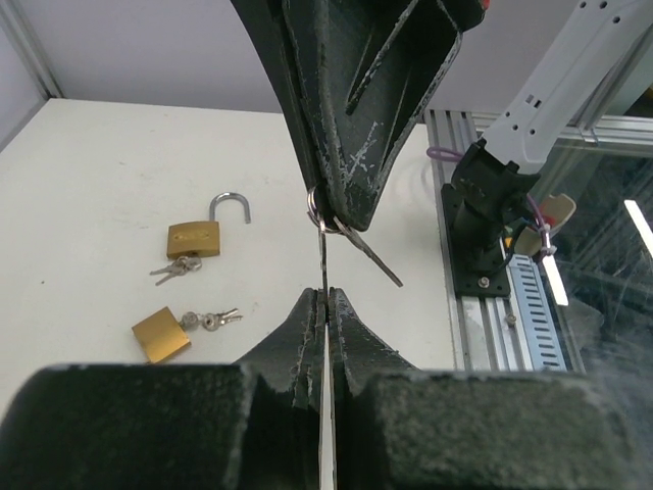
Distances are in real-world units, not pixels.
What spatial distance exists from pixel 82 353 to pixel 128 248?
14.9 centimetres

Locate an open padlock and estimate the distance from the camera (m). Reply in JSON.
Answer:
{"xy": [194, 239], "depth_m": 0.525}

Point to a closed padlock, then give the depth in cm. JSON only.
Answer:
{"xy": [160, 334], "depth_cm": 44.4}

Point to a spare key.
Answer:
(369, 257)

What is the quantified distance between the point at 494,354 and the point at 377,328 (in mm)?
138

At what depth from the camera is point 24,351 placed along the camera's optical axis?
44.2 centimetres

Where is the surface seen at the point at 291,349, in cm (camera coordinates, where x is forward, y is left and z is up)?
(8.7, 0.8, -2.2)

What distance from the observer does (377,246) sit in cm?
54.9

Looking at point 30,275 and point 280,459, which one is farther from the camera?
point 30,275

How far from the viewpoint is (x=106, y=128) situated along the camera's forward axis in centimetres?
69.3

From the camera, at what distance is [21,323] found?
18.22 inches

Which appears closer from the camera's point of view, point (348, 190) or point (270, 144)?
point (348, 190)

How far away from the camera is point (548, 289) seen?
515 mm

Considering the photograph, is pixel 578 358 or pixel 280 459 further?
pixel 578 358

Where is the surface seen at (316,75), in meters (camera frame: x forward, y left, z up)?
(0.115, 0.003, 0.050)

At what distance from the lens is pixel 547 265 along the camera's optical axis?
53.8cm

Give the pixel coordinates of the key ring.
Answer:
[315, 209]

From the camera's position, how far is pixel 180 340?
44.1cm

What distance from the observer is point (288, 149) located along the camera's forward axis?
2.197 ft

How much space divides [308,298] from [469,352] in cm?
38.6

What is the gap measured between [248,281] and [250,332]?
0.233ft
